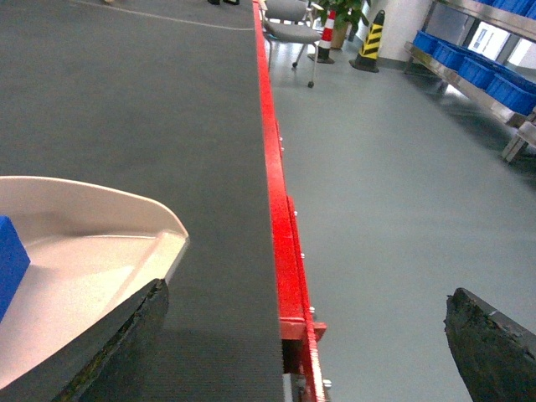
Input: Could you work out how far sideways the hand must move to line up with the blue crate near column 13, row 257? Answer in m. Leave out the unit. Count right as positive.
Output: -0.195
Input: In the direction the gripper is pointing, how far off is the blue crate near column 13, row 257? Answer in m. Leave out the unit.
Output: 0.108
